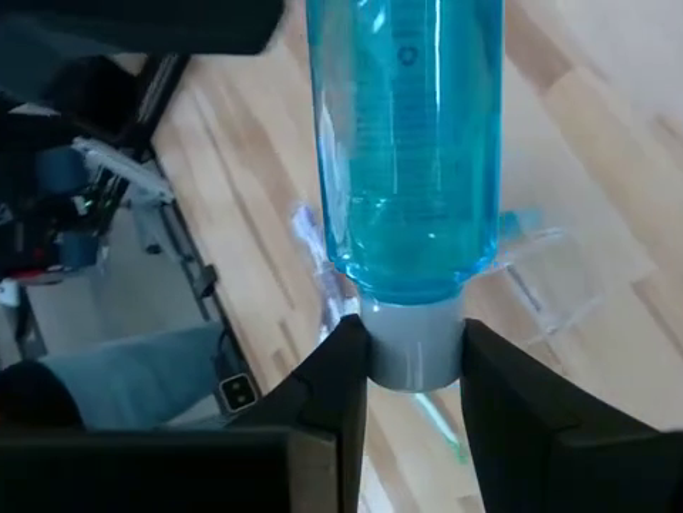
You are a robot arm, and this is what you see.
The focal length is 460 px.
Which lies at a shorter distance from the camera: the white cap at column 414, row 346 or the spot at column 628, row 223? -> the white cap at column 414, row 346
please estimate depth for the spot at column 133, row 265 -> 2727 millimetres
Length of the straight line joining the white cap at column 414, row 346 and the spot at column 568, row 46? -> 315 millimetres
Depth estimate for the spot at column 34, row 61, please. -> 106 millimetres
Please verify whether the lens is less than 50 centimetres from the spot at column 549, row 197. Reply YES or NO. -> YES
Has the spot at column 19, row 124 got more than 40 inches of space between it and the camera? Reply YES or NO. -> NO
